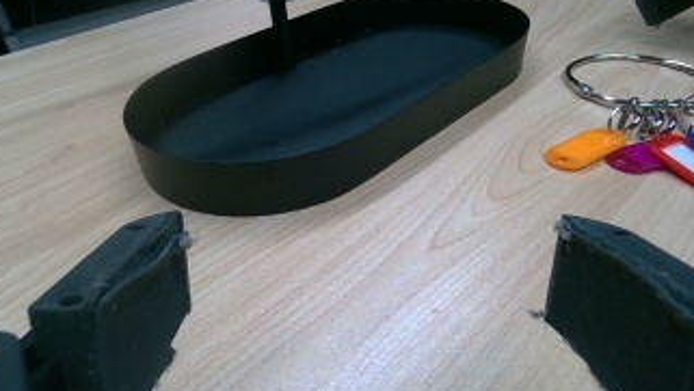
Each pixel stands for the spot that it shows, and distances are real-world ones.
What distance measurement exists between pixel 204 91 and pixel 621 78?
0.28 meters

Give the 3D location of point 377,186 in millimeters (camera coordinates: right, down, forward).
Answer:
(15, -4, 241)

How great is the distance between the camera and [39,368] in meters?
0.06

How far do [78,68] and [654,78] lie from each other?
448mm

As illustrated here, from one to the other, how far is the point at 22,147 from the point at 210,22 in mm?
253

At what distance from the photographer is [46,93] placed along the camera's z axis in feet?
1.18

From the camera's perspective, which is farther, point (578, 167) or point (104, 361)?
point (578, 167)

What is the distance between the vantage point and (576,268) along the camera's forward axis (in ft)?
0.29

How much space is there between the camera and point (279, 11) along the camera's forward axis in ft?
1.08

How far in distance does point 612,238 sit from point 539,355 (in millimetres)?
93

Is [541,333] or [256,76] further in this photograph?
[256,76]

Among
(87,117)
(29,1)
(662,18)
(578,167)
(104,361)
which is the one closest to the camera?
(104,361)

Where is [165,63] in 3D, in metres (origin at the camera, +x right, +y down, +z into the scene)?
(-0.157, -0.114, 0.400)

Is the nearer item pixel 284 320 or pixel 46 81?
pixel 284 320

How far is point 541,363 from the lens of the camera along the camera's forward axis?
0.16 meters

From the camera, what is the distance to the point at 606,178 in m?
0.24

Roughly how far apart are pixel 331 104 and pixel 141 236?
9.70 inches

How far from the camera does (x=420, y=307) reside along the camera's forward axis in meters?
0.18

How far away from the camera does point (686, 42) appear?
373 mm

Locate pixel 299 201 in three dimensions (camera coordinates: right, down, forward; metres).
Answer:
(-0.023, 0.003, 0.225)

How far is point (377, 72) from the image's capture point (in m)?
0.35

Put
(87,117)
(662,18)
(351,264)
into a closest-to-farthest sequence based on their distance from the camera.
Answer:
(351,264) → (87,117) → (662,18)

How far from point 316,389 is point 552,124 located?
0.21m
